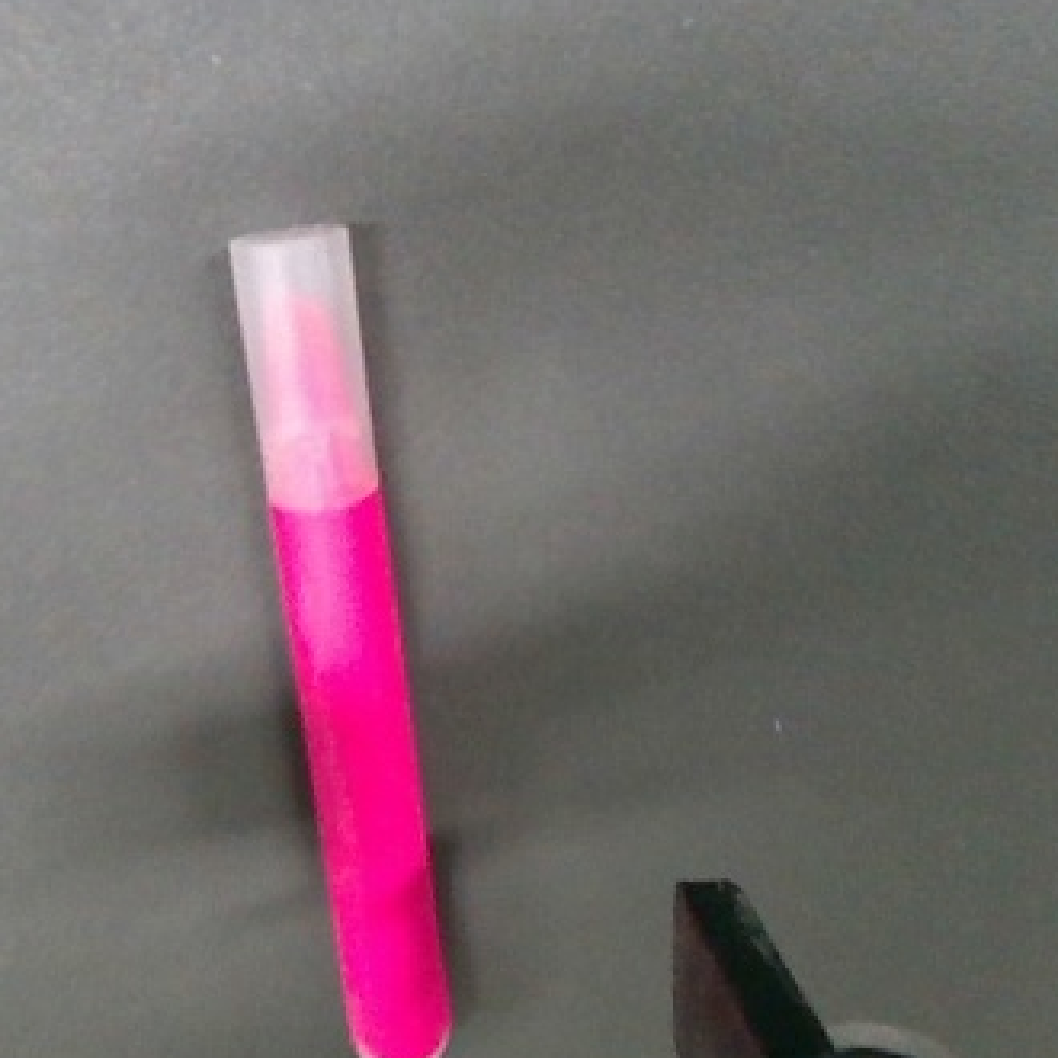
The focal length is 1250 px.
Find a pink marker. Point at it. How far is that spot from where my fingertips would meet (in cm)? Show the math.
Where the fingertips would meet: pixel (316, 967), depth ≈ 16.4 cm
Pink marker: pixel (296, 283), depth ≈ 16.3 cm
Ahead = object depth - fingertip depth = 16.3 - 16.4 = -0.1 cm
Right of the fingertips ≈ -0.3 cm
Down from the fingertips ≈ -9.0 cm
Straight-line distance = √(ahead² + right² + down²) = √((-0.1)² + (-0.3)² + (-9.0)²) = 9.0 cm
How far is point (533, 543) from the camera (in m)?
0.184
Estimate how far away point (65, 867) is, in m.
0.197
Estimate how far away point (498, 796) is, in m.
0.197
